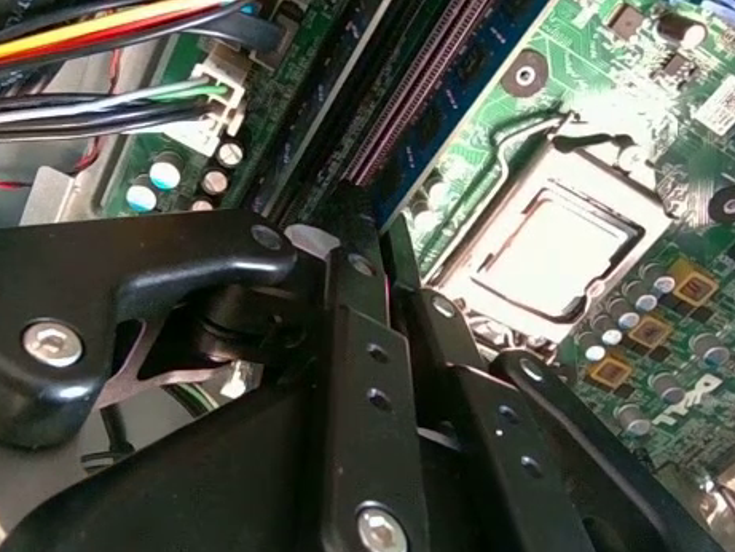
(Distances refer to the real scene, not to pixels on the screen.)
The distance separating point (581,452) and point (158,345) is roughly 7cm.
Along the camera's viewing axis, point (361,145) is 16cm out.
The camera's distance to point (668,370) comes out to 22cm.
